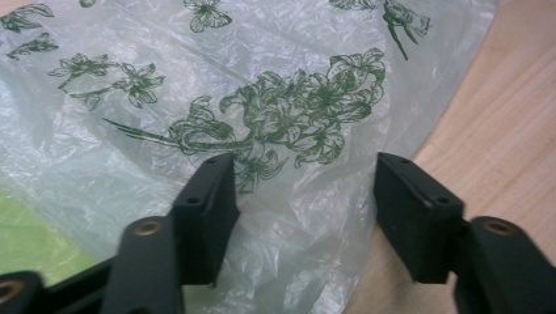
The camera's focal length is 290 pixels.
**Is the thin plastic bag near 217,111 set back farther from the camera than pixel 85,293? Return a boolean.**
true

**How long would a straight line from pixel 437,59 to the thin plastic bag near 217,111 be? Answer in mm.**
119 mm

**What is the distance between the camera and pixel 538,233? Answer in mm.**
105 mm

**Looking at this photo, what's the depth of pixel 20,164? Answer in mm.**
97 mm

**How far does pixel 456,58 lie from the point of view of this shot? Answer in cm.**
15.2 cm

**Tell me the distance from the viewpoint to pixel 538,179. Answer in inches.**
4.6 in

